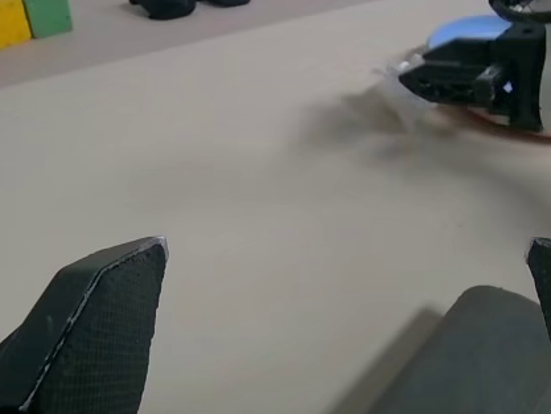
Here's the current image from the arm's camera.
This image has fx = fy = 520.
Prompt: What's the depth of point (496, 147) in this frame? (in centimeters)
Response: 38.9

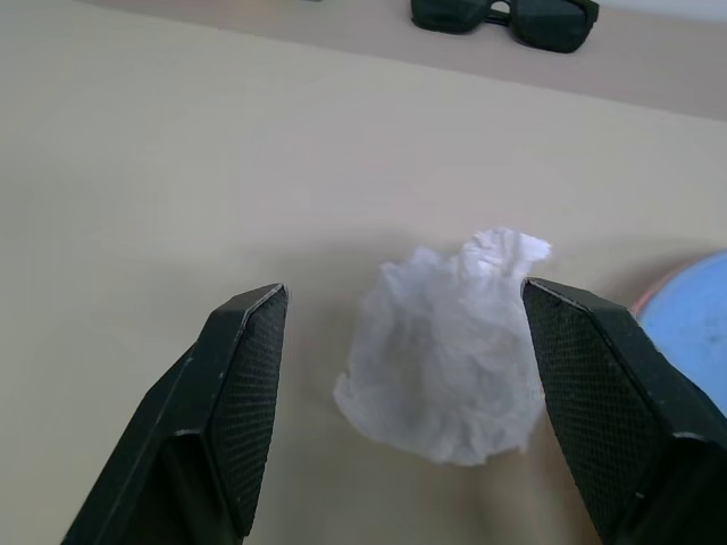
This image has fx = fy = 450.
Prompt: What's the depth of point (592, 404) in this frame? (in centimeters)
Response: 7.1

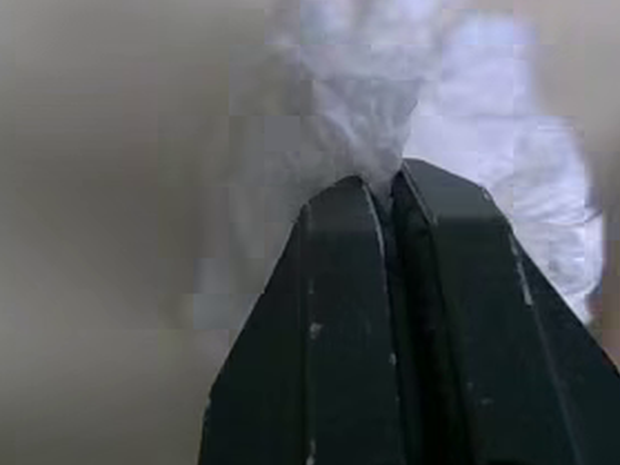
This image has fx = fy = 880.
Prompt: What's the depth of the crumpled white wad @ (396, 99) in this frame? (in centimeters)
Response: 10.1

